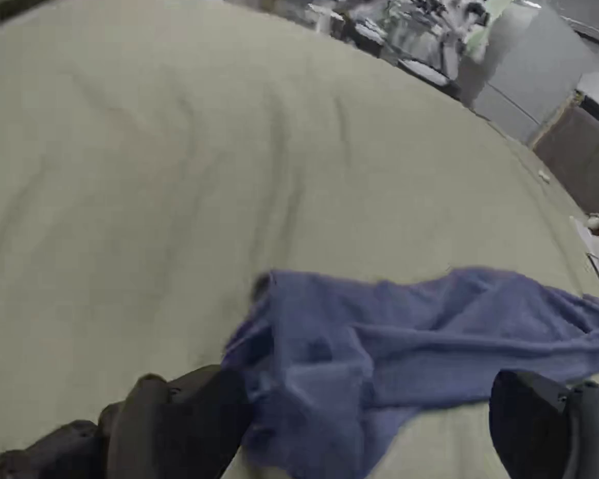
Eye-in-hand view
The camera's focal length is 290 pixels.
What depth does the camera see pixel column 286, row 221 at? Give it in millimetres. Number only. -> 225
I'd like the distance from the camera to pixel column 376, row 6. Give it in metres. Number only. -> 2.710
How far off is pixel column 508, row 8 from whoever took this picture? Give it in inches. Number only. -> 88.4
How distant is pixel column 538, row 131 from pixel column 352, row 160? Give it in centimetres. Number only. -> 379.1
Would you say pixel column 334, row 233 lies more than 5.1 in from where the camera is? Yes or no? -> yes
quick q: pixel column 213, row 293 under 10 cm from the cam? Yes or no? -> no
